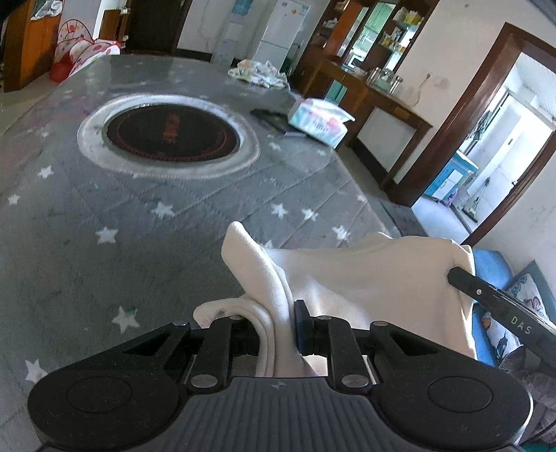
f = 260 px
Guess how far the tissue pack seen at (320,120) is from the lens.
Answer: approximately 19.5 inches
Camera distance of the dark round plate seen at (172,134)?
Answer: approximately 14.2 inches
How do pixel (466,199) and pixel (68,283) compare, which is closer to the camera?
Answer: pixel (68,283)
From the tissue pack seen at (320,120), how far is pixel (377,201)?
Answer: approximately 65.4 inches
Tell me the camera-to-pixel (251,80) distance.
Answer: approximately 27.3 inches
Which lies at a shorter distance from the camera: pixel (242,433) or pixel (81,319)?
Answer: pixel (242,433)
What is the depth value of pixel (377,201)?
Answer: approximately 78.5 inches
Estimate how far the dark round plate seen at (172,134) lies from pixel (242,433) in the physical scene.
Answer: approximately 16.4 inches
